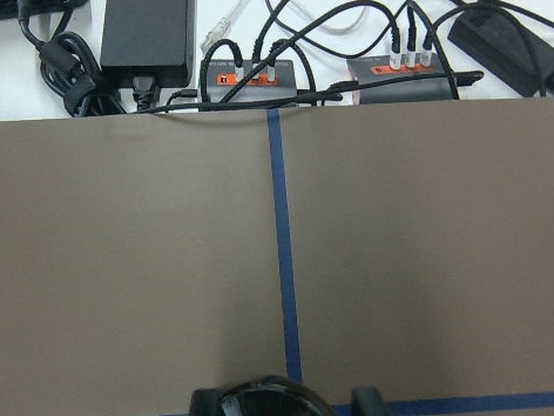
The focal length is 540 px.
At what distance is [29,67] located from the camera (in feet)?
1.763

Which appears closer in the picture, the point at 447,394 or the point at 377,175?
the point at 447,394

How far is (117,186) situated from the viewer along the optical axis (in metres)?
0.419

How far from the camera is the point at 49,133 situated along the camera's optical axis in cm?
43.4

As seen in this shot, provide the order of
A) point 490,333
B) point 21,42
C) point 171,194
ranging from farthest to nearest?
point 21,42, point 171,194, point 490,333

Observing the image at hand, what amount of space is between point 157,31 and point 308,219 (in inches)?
10.10

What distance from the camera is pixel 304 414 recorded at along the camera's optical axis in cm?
16.9

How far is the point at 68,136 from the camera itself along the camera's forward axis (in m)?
0.434

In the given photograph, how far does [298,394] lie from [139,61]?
0.415 metres

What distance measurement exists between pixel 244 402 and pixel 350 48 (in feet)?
1.526

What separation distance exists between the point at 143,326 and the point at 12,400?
98 millimetres

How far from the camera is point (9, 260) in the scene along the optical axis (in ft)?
1.280

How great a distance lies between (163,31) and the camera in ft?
1.742

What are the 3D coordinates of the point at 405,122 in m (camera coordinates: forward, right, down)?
(0.456, 0.105, -0.070)

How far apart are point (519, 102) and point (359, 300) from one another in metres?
0.224

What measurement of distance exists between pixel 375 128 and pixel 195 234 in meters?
0.171

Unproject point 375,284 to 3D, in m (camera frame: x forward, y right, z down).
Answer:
(0.399, 0.071, 0.056)

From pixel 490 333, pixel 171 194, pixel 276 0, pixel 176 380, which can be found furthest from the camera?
pixel 276 0

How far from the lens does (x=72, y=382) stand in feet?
1.176

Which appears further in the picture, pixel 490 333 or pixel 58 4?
pixel 58 4

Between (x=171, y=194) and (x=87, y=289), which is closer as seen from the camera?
(x=87, y=289)

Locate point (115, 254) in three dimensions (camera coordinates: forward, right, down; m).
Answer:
(0.397, -0.120, 0.034)

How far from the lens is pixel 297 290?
393 millimetres
